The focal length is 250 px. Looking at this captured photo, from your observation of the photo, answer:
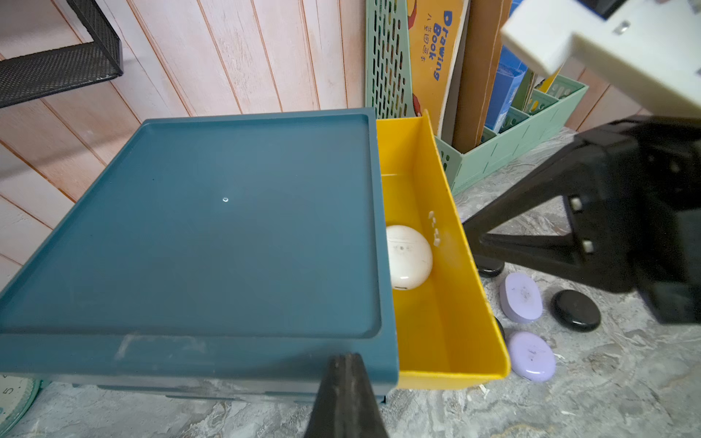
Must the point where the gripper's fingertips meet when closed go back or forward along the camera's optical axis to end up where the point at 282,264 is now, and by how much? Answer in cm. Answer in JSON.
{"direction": "forward", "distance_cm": 2.9}

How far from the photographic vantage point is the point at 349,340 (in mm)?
99

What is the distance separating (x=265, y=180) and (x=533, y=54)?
0.15m

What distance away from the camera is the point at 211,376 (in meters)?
0.10

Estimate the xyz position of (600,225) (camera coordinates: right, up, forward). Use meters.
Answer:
(0.112, -0.001, 0.107)

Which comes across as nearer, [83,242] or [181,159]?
[83,242]

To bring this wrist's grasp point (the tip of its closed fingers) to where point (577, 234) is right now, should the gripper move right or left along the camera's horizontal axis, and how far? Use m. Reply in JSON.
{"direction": "right", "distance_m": 0.111}

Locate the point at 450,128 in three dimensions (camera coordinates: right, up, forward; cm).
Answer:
(16.9, 14.1, 38.9)

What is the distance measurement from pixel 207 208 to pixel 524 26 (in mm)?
180

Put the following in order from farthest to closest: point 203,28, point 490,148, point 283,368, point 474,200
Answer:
point 474,200 → point 490,148 → point 203,28 → point 283,368

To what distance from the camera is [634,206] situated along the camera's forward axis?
0.331ft

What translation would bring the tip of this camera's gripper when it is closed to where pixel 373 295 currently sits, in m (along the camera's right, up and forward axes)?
(0.013, 0.020, 0.015)

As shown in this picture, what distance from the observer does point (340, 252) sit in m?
0.12

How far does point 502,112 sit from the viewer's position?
0.38 metres

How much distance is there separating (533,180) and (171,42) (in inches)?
17.04

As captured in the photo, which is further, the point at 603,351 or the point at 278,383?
the point at 603,351

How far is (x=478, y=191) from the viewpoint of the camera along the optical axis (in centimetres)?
43.7

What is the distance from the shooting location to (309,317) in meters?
0.11

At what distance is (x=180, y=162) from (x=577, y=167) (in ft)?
0.76

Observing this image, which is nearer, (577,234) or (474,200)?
(577,234)

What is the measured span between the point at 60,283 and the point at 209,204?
0.262 ft

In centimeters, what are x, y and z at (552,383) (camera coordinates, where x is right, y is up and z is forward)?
(23.3, -16.8, 27.4)

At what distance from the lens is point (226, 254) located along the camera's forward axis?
131 mm

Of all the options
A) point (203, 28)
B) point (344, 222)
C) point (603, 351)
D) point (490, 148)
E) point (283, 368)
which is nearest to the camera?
point (283, 368)

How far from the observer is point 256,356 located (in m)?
0.10

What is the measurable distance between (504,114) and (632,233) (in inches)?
13.54

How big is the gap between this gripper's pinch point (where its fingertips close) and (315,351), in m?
0.01
